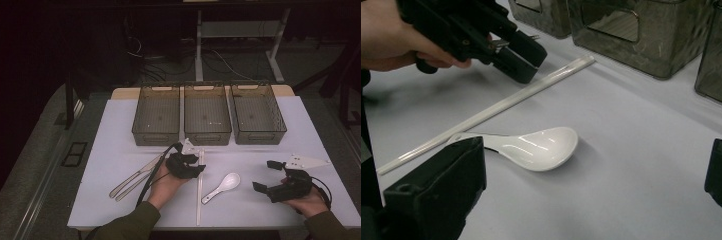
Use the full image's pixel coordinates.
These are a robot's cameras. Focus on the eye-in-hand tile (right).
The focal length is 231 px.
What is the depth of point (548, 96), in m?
0.25
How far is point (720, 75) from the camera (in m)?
0.19
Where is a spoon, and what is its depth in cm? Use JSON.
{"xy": [543, 145], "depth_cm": 18.4}
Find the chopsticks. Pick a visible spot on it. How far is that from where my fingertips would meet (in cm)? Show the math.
Where the fingertips would meet: at (589, 140), depth ≈ 11.2 cm
Chopsticks: at (506, 106), depth ≈ 24.9 cm
Ahead = object depth − fingertip depth = 24.9 − 11.2 = 13.7 cm
Right of the fingertips ≈ -7.9 cm
Down from the fingertips ≈ -2.9 cm
Total distance = √(ahead² + right² + down²) = √(13.7² + (-7.9)² + (-2.9)²) = 16.1 cm
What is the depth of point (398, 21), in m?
0.21
